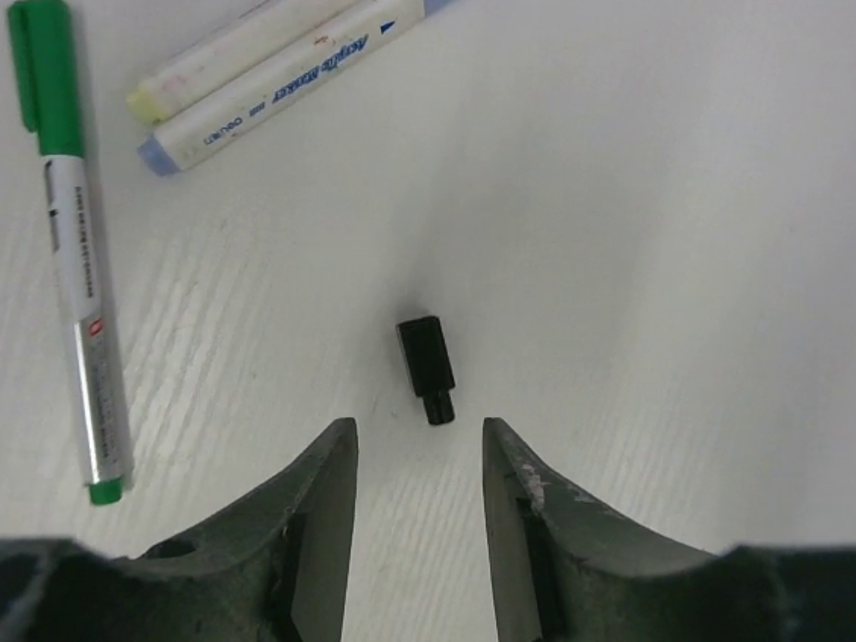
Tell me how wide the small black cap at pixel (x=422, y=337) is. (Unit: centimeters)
1.2 cm
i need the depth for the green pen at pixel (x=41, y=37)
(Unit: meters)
0.155 m
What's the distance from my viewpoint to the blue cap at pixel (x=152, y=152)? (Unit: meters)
0.161 m
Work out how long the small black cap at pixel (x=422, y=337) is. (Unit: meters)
0.033 m
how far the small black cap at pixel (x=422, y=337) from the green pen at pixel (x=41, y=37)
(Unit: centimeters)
13.0 cm
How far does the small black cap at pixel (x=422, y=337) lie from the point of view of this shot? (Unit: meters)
0.179 m
